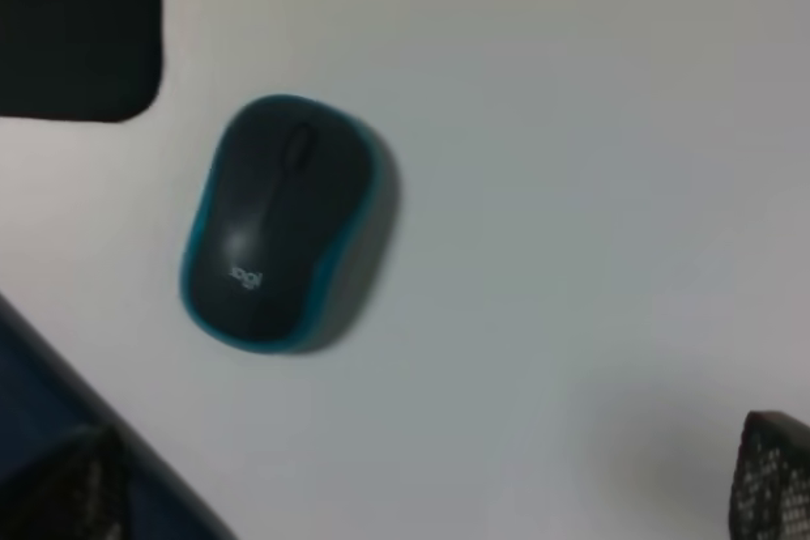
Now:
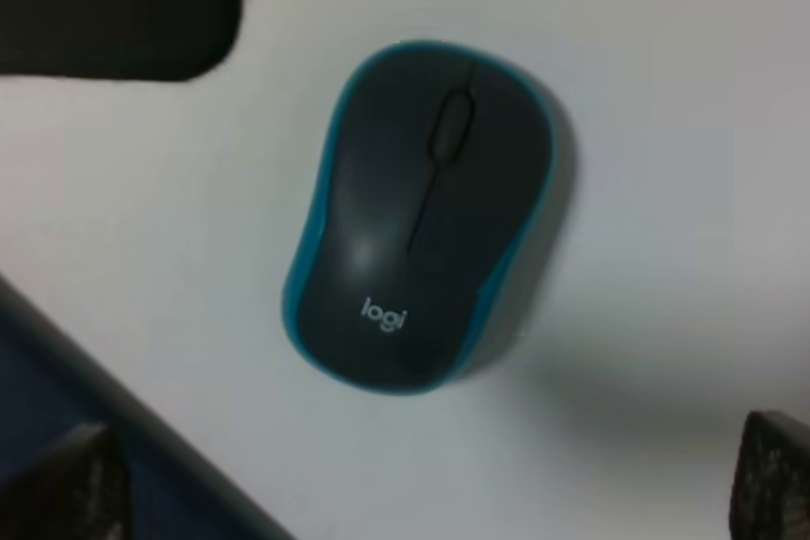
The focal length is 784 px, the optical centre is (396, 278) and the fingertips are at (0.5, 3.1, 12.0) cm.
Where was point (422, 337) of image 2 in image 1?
[277, 301]
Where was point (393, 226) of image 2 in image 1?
[253, 214]
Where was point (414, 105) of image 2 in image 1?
[272, 134]
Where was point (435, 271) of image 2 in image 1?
[282, 246]
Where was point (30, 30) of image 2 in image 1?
[19, 87]
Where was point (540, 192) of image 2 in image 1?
[362, 199]
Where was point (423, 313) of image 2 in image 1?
[275, 275]
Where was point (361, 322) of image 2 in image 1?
[230, 282]
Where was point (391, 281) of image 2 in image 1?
[251, 251]
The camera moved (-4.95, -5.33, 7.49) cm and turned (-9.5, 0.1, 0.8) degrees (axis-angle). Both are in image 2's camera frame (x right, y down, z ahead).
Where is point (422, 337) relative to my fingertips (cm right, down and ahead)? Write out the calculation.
Same point in image 1: (277, 301)
Lens distortion: small
Without the rotation = (277, 301) rotated by (9.5, -0.1, -0.8) degrees = (274, 172)
Disparity in y = 172 - 337 = -165 px
Pixels from centre = 172 - 278 = -106 px
Depth = (focal length * move down - pixels from centre * move ahead) / disparity = (784 * (-5.33) - (-106) * 7.49) / (-165) = (-4178.72 - (-793.94)) / (-165) = -3384.78 / (-165) = 20.5 cm
Right of the camera = (x - centre x) * depth / focal length = (422 - 396) * 20.5 / 784 = 0.7 cm
Down from the camera = (y - centre y) * depth / focal length = (337 - 278) * 20.5 / 784 = 1.5 cm
Offset = (right, down, depth) - fingertips = (0.7, 1.5, 20.5) - (0.5, 3.1, 12.0) = (0.2, -1.6, 8.5) cm
Would the fingertips close on that exact spot? no
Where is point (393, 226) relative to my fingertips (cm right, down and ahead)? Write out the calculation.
Same point in image 1: (253, 214)
Lens distortion: small
Without the rotation = (253, 214) rotated by (9.5, -0.1, -0.8) degrees = (246, 82)
Disparity in x = 246 - 393 = -147 px
Pixels from centre = 246 - 396 = -150 px
Depth = (focal length * move right - pixels from centre * move ahead) / disparity = (784 * (-4.95) - (-150) * 7.49) / (-147) = (-3880.8 - (-1123.5)) / (-147) = -2757.3 / (-147) = 18.8 cm
Right of the camera = (x - centre x) * depth / focal length = (393 - 396) * 18.8 / 784 = -0.1 cm
Down from the camera = (y - centre y) * depth / focal length = (226 - 278) * 18.8 / 784 = -1.2 cm
Offset = (right, down, depth) - fingertips = (-0.1, -1.2, 18.8) - (0.5, 3.1, 12.0) = (-0.6, -4.3, 6.8) cm
Would the fingertips close on that exact spot? no
